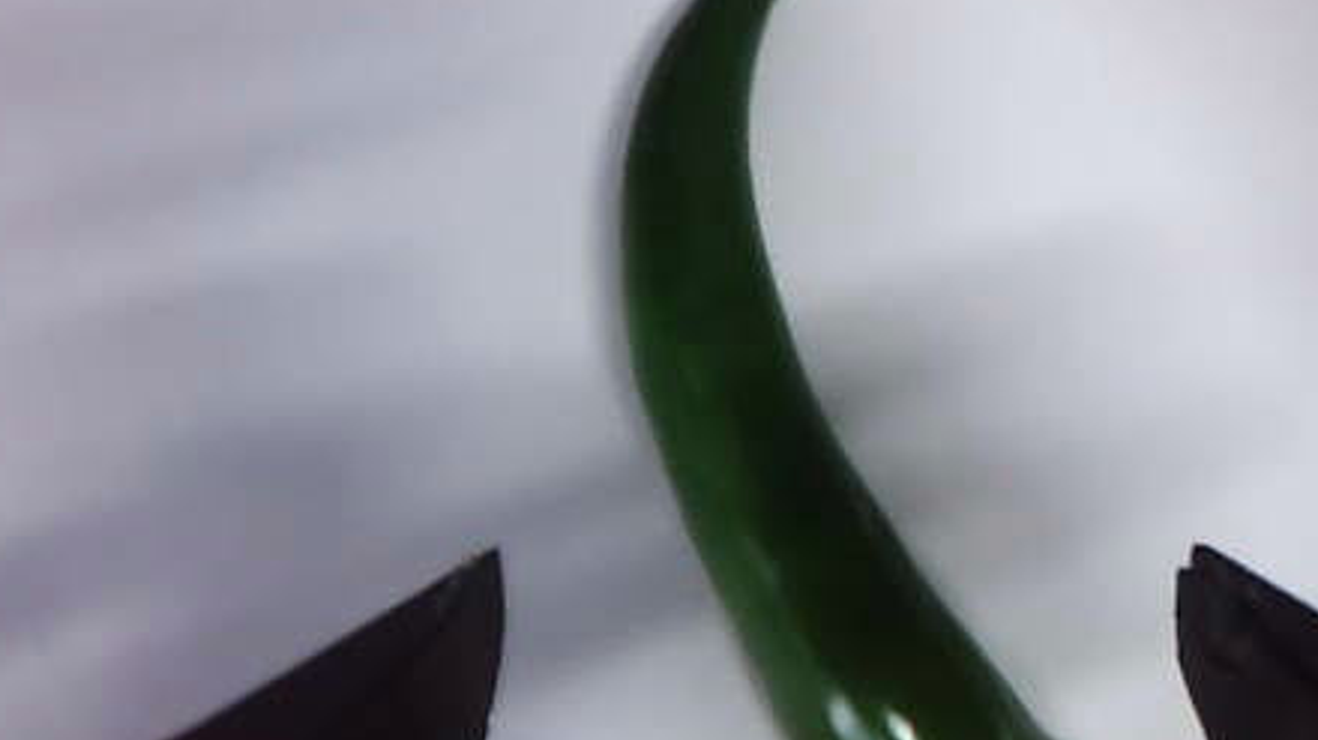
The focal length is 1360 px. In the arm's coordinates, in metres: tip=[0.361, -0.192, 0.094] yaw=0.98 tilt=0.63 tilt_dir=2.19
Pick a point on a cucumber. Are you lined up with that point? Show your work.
Cucumber: pixel (765, 414)
Going straight down, the gripper lands at: (760, 607)
Offset right in the picture ≈ 0.000 m
Offset up in the picture ≈ 0.024 m
Picture right, in the arm's axes = (cos(yaw), sin(yaw)) = (cos(0.98), sin(0.98)) = (0.557, 0.830)
Picture up, in the arm's axes = (-sin(yaw), cos(yaw)) = (-0.830, 0.557)
Move = offset right × picture right + offset up × picture up = 0.000 × (0.557, 0.830) + 0.024 × (-0.830, 0.557) = (-0.020, 0.013) m
Target = tip + move = (0.361, -0.192) + (-0.020, 0.013) = (0.341, -0.179) m
Length of the move = √((-0.020)² + 0.013²) = 0.024 m
Lined up (within 0.02 m)? 0.024 ≥ 0.02, so no
